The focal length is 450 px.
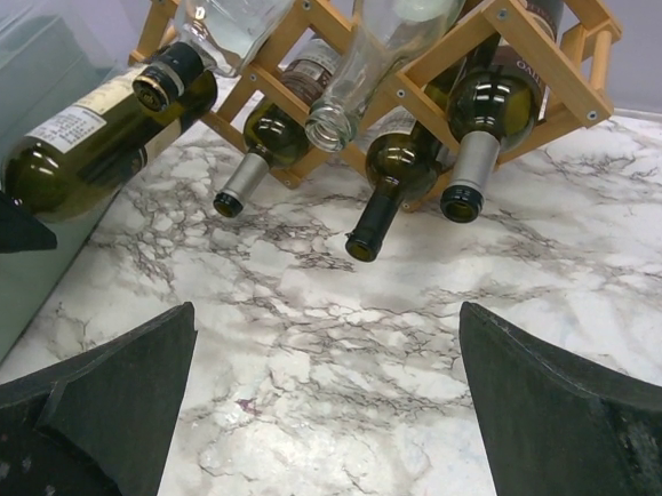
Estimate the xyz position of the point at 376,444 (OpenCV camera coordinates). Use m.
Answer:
(0.038, 0.163, 0.366)

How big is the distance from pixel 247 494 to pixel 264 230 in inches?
11.01

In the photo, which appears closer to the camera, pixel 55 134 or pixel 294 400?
pixel 55 134

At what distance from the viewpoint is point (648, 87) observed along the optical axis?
53.5cm

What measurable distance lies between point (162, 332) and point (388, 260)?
0.368 metres

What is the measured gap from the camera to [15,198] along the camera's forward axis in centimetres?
33.8

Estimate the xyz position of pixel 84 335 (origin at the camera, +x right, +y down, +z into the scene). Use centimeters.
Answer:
(-26.5, 9.4, 48.3)

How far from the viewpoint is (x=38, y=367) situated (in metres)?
0.469

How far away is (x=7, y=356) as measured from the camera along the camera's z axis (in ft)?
1.587

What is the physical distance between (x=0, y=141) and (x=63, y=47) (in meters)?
0.141

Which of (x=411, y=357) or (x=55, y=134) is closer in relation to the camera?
(x=55, y=134)

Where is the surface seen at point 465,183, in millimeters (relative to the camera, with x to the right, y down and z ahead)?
(92, -44, 305)

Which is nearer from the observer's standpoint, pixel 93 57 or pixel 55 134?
pixel 55 134

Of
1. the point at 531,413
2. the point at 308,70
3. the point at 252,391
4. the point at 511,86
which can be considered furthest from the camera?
the point at 308,70

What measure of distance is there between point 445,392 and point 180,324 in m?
0.303

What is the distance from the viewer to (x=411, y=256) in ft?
1.555

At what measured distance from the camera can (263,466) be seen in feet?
1.215

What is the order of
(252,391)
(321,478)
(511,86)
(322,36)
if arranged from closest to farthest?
(511,86), (321,478), (322,36), (252,391)

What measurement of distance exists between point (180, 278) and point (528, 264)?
37.5 centimetres

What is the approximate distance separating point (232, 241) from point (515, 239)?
0.315 metres

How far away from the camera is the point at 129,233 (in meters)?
0.566

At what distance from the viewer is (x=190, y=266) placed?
1.694ft

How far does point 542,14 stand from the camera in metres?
0.382
